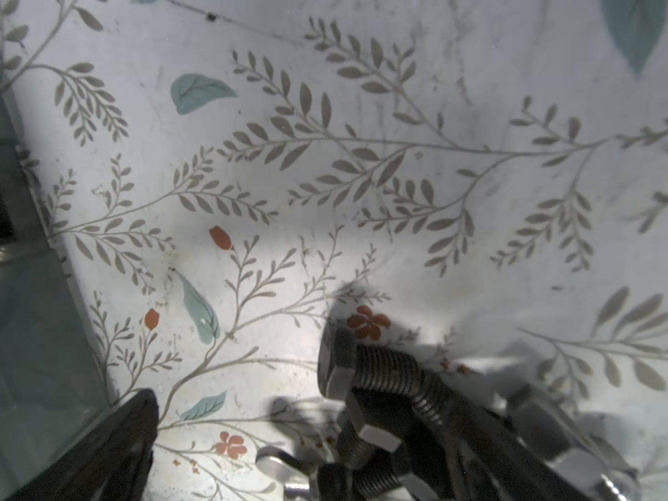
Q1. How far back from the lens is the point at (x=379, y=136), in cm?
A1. About 9 centimeters.

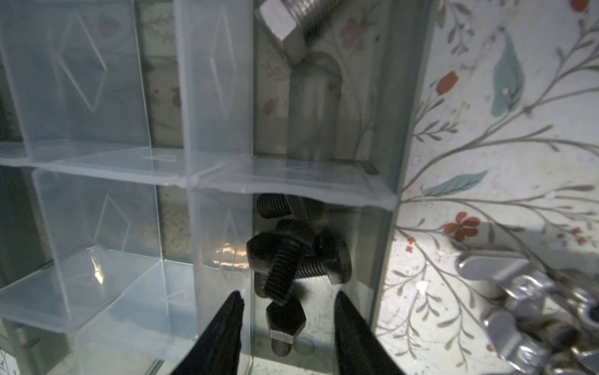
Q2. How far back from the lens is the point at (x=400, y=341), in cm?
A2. About 13 centimeters.

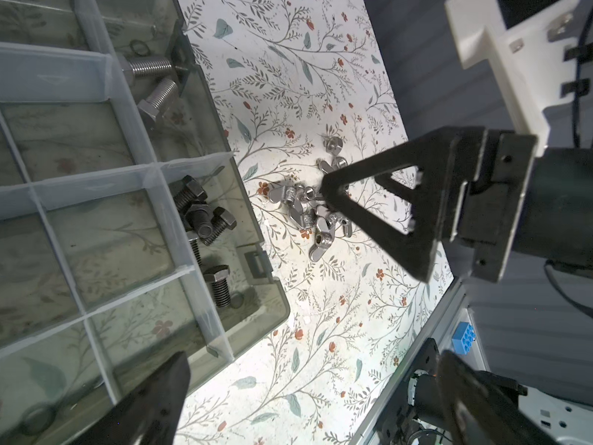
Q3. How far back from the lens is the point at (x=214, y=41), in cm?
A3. About 30 centimeters.

